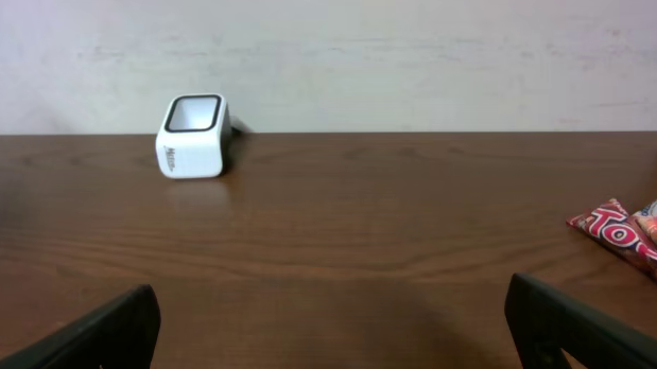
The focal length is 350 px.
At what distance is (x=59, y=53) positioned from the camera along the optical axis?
1.789 feet

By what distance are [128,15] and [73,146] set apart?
0.795 feet

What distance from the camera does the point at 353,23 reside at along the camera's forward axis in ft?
1.723

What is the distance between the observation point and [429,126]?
2.004 ft

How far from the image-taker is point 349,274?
32.9 cm

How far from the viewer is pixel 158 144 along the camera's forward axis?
1.466 feet

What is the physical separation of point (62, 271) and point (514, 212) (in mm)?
491

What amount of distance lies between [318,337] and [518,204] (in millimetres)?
302

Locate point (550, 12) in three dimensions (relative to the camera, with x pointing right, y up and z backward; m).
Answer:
(0.335, 0.261, -0.519)

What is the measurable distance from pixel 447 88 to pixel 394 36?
126mm

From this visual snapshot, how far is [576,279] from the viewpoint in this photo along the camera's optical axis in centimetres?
31.9

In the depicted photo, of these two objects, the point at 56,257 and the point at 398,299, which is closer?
the point at 398,299

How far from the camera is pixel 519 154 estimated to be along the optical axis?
540 millimetres

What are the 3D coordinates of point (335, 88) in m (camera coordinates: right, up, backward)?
(0.012, 0.160, -0.576)

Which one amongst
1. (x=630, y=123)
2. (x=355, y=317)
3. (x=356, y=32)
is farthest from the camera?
(x=630, y=123)

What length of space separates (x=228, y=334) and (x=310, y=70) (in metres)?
0.421

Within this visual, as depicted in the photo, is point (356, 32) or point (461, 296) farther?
point (356, 32)

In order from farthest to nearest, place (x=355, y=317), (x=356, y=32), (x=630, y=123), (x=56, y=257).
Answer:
(x=630, y=123) > (x=356, y=32) > (x=56, y=257) > (x=355, y=317)

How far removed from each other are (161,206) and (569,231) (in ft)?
1.560

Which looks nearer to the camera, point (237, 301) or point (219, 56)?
point (237, 301)

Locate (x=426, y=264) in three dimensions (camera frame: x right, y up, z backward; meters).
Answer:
(0.096, -0.079, -0.339)

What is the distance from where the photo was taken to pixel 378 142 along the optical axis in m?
0.579

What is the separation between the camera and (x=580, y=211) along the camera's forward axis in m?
0.410
